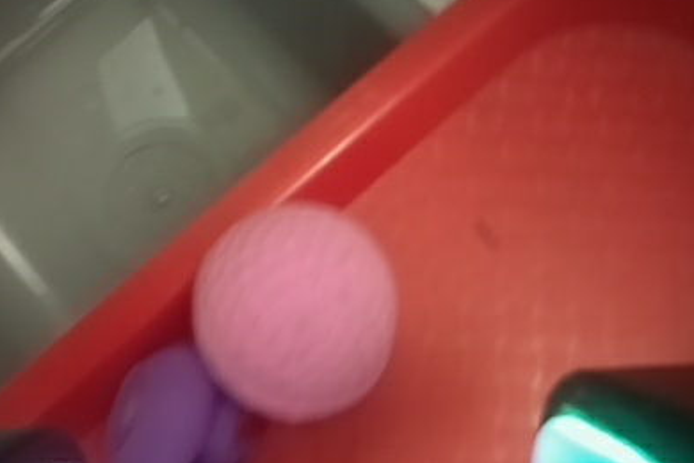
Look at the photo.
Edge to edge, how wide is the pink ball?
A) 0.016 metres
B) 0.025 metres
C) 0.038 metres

C) 0.038 metres

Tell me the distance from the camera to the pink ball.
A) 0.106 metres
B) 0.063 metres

A) 0.106 metres

